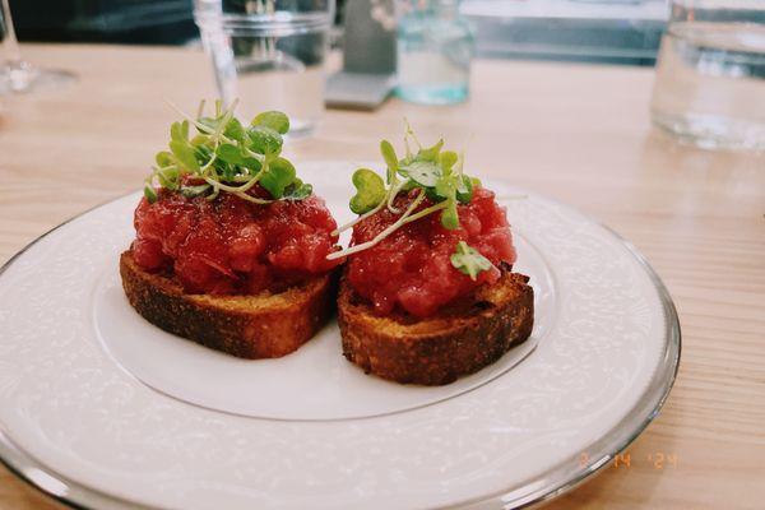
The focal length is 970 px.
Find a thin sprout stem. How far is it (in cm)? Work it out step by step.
Pixel: (381, 233)
Opposite edges: (327, 259), (423, 199)
Size in pixels = sqrt((423 - 327)^2 + (259 - 199)^2) = 113 px
Real size: about 3.7 cm
Distance from the camera = focal length * real size / size in pixels = 970 * 3.7 / 113 = 31.8 cm
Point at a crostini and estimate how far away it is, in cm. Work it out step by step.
Pixel: (232, 240)
Opposite edges: (202, 107), (255, 357)
Size in pixels = sqrt((255 - 202)^2 + (357 - 107)^2) = 256 px
Real size: about 8.8 cm
Distance from the camera = focal length * real size / size in pixels = 970 * 8.8 / 256 = 33.3 cm
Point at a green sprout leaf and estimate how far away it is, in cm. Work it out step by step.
Pixel: (469, 260)
Opposite edges: (454, 251), (487, 269)
Size in pixels = sqrt((487 - 454)^2 + (269 - 251)^2) = 38 px
Real size: about 1.2 cm
Distance from the camera = focal length * real size / size in pixels = 970 * 1.2 / 38 = 30.6 cm
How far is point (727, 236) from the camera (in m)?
0.419
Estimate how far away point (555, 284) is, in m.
0.351
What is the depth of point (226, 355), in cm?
32.7
